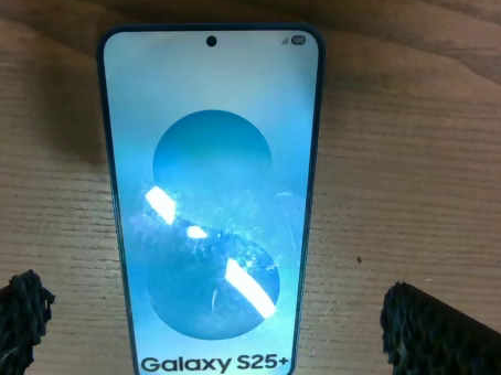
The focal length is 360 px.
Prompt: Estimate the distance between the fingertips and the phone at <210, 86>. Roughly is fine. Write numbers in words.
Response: seven centimetres

